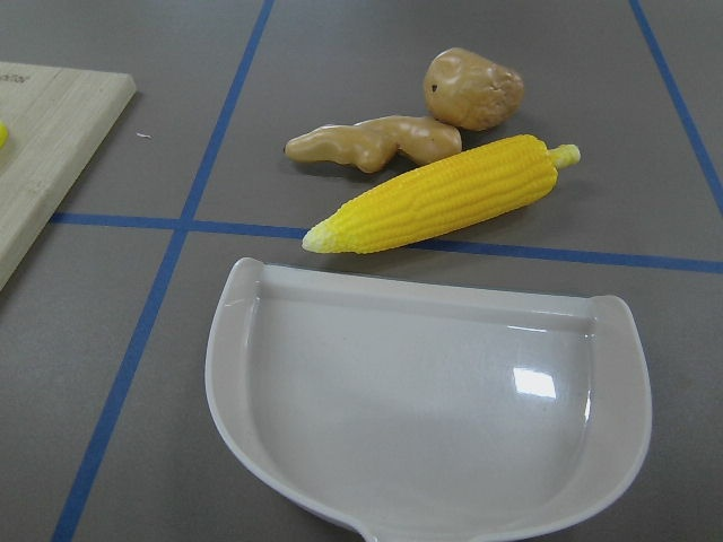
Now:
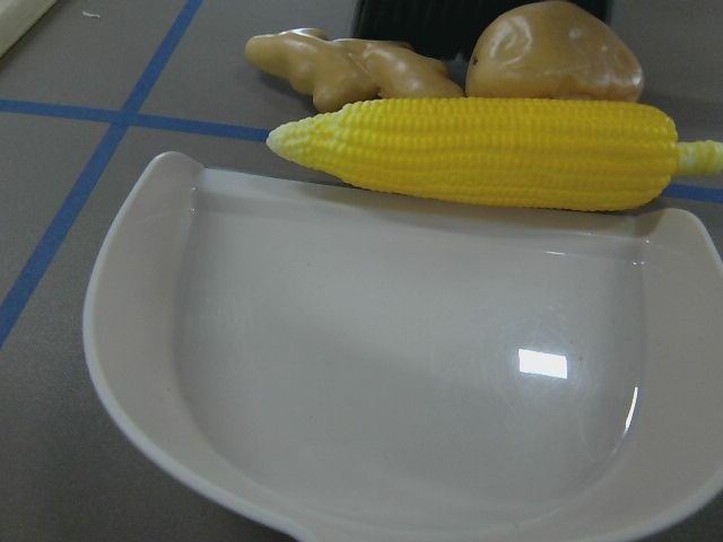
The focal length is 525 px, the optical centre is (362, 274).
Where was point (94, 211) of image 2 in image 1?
[172, 303]
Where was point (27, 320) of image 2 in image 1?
[136, 391]
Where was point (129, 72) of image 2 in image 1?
[181, 185]
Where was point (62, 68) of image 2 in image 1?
[128, 184]
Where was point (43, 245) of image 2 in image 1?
[138, 332]
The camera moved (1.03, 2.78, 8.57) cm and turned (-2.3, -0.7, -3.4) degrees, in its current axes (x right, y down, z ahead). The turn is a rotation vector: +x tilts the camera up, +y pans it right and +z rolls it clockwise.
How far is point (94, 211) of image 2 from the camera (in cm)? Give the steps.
In image 1: (172, 303)
Lens distortion: small
Without the rotation = (172, 303) rotated by (2.3, 0.7, 3.4) degrees = (179, 271)
Shift in x = 179 - 94 = 85 px
Pixels from centre = 179 - 362 = -183 px
Depth = (focal length * move right - pixels from centre * move ahead) / shift = (525 * 1.03 - (-183) * 8.57) / 85 = (540.75 - (-1568.31)) / 85 = 2109.06 / 85 = 24.8 cm
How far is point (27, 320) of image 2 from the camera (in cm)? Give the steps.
In image 1: (136, 391)
Lens distortion: small
Without the rotation = (136, 391) rotated by (2.3, 0.7, 3.4) degrees = (139, 355)
Shift in x = 139 - 27 = 112 px
Pixels from centre = 139 - 362 = -223 px
Depth = (focal length * move right - pixels from centre * move ahead) / shift = (525 * 1.03 - (-223) * 8.57) / 112 = (540.75 - (-1911.11)) / 112 = 2451.86 / 112 = 21.9 cm
